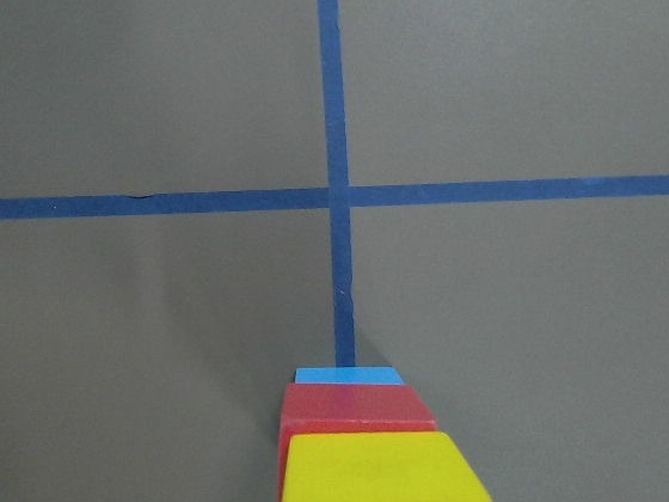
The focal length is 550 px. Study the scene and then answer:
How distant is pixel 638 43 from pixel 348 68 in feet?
0.480

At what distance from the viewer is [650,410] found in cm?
28.0

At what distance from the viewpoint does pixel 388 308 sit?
276 millimetres

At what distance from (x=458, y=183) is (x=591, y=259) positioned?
0.078 meters

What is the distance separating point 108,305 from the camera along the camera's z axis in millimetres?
274

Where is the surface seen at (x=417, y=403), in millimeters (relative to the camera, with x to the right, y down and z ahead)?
(31, 57, 207)

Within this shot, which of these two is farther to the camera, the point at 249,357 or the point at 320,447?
the point at 249,357

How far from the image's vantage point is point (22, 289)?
0.895 feet

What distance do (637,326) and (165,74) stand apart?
26.7 cm

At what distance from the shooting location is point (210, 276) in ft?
0.899

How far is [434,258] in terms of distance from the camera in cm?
27.6

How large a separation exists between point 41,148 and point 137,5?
84mm

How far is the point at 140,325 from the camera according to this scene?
274 millimetres

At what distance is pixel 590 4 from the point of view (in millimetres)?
273

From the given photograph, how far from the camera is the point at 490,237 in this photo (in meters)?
0.276

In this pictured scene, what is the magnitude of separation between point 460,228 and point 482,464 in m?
0.119

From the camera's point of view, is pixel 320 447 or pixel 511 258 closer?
pixel 320 447

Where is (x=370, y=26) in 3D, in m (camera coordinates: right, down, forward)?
(0.018, -0.110, 0.272)

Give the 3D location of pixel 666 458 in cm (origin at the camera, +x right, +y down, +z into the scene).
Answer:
(17.0, 10.6, 28.1)

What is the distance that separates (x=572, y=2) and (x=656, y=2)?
43 mm
